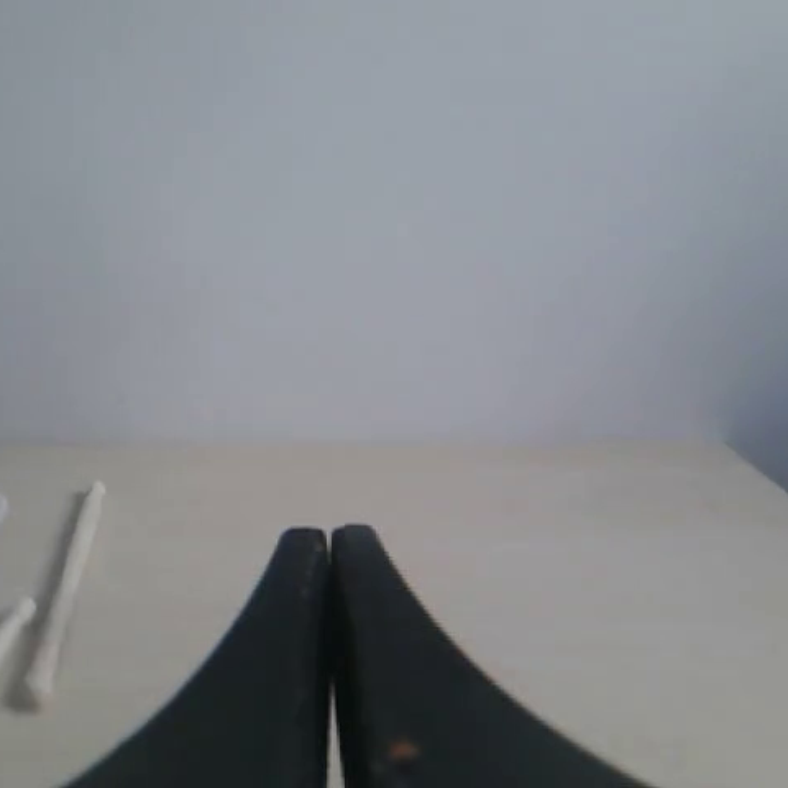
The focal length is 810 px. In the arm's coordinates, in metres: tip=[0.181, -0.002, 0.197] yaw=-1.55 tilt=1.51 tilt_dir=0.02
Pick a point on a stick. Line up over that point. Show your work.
Stick: pixel (40, 682)
Spot straight below the gripper: below the image
Gap right in the image ≈ -0.126 m
Gap up in the image ≈ 0.226 m
Image right, in the arm's axes = (cos(yaw), sin(yaw)) = (cos(-1.55), sin(-1.55)) = (0.021, -1.000)
Image up, in the arm's axes = (-sin(yaw), cos(yaw)) = (1.000, 0.021)
Move = gap right * image right + gap up * image up = -0.126 * (0.021, -1.000) + 0.226 * (1.000, 0.021) = (0.223, 0.131) m
Target = tip + move = (0.181, -0.002) + (0.223, 0.131) = (0.404, 0.129) m
Length of the move = sqrt(0.223^2 + 0.131^2) = 0.259 m
Lined up before moving (within 0.02 m)? 0.259 >= 0.02, so no
